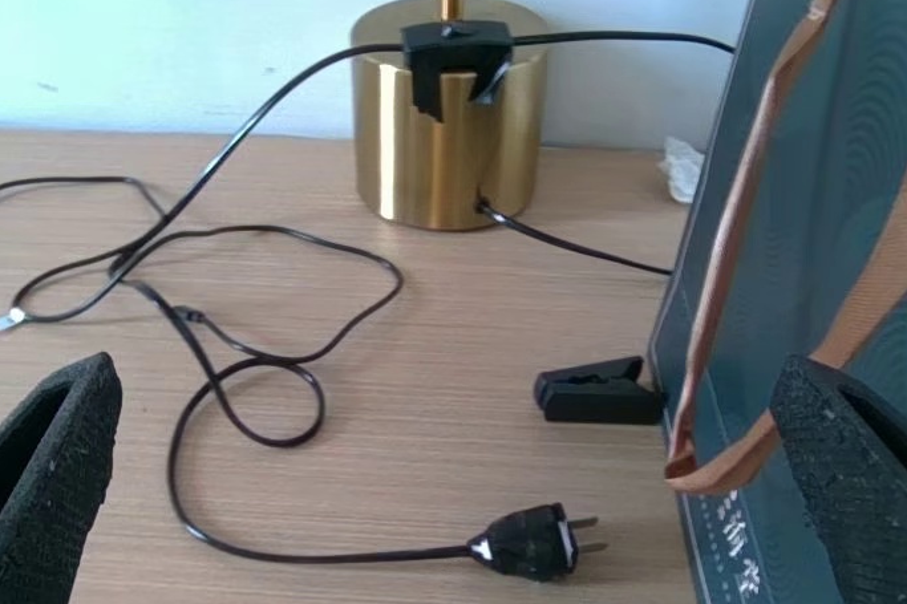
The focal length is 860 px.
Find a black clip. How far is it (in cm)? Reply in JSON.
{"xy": [598, 393], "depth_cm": 42.9}
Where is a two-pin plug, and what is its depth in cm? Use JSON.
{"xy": [530, 543], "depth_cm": 36.6}
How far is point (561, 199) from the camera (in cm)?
57.6
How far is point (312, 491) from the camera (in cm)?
40.7
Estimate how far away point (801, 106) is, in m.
0.28
